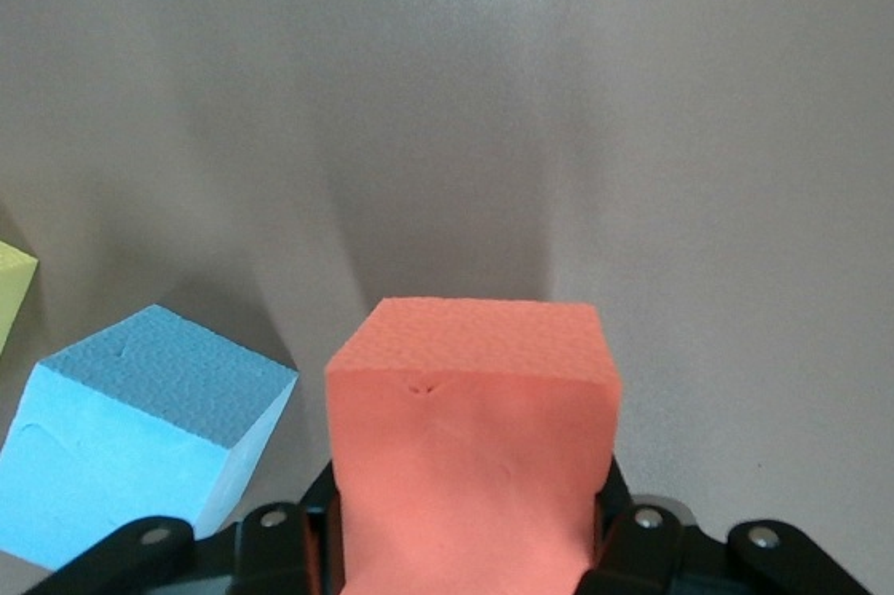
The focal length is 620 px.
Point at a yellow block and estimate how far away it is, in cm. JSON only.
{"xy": [16, 264], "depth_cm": 21.7}
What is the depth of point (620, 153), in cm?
22.0
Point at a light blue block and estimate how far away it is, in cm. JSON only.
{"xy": [144, 420], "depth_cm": 17.5}
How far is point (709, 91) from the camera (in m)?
0.216
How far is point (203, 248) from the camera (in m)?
0.226
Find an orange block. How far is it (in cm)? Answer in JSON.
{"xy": [473, 407], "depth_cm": 12.1}
